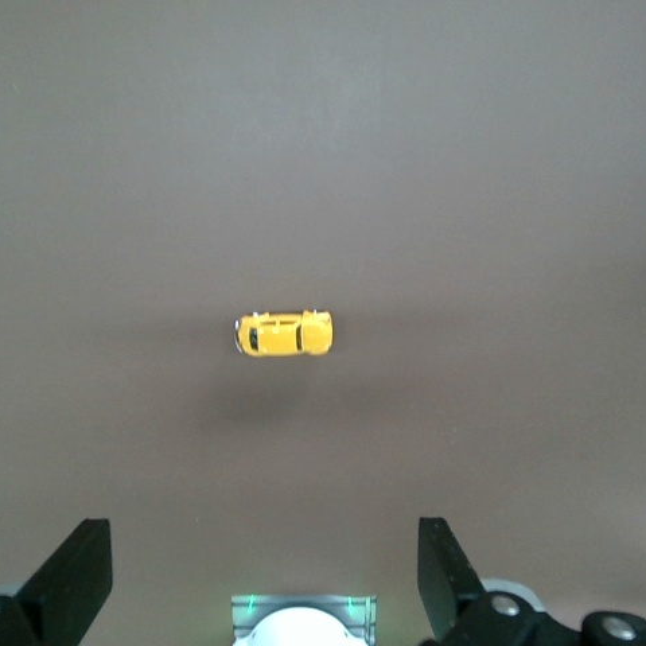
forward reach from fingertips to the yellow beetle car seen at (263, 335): 40.6 cm
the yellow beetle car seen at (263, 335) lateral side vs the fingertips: left
